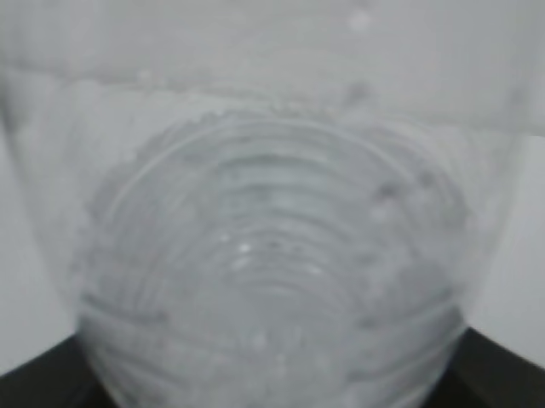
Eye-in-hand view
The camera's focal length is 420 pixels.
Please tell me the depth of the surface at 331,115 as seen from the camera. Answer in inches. About 15.7 inches.
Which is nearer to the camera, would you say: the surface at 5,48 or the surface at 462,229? The surface at 462,229.
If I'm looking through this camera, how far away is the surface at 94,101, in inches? About 17.4 inches.
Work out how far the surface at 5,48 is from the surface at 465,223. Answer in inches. About 20.6 inches.
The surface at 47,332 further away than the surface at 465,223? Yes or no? No.
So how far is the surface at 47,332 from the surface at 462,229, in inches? About 10.2 inches.
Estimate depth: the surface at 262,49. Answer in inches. About 15.6 inches.
